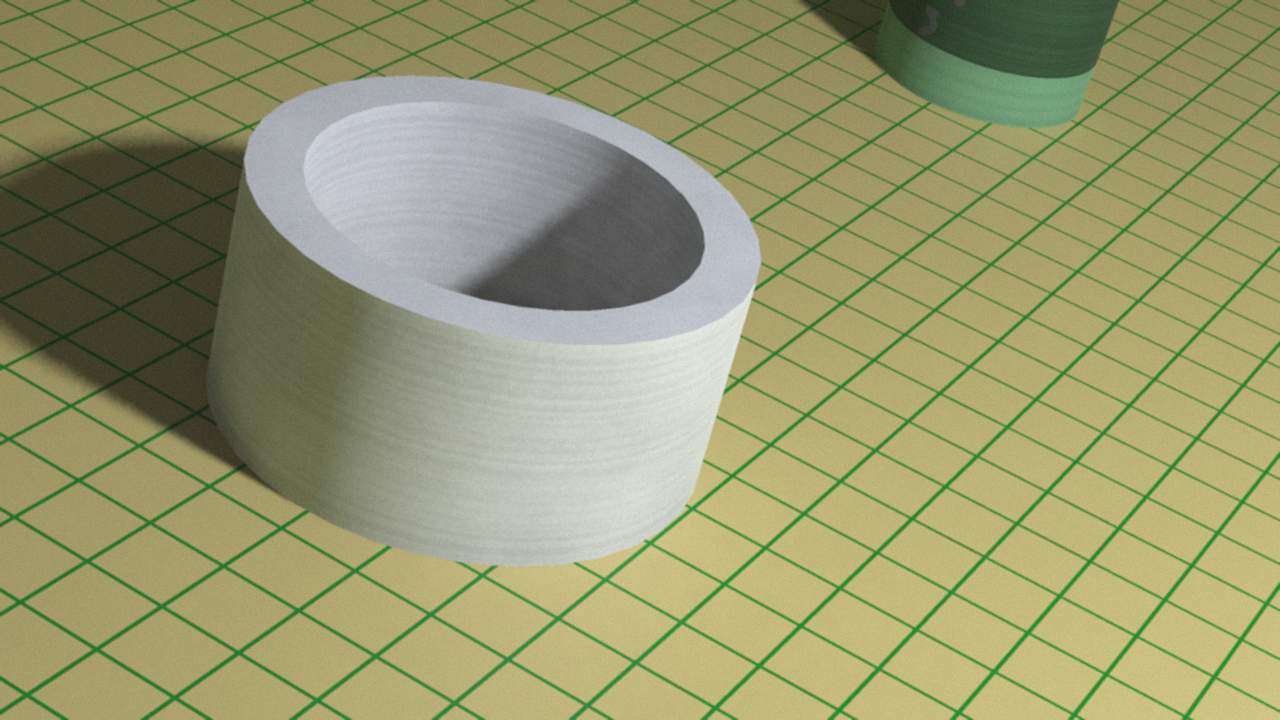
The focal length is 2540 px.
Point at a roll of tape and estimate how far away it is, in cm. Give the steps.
Position in the image: (459, 377)
Endpoints: (226, 260), (724, 384)
Size in pixels = √((724 − 226)² + (384 − 260)²) = 513 px
True size ≈ 9.4 cm
Distance from the camera = focal length × true size / size in pixels = 2540 × 9.4 / 513 = 46.5 cm
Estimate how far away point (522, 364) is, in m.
0.433
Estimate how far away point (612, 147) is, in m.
0.502
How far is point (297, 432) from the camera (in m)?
0.452
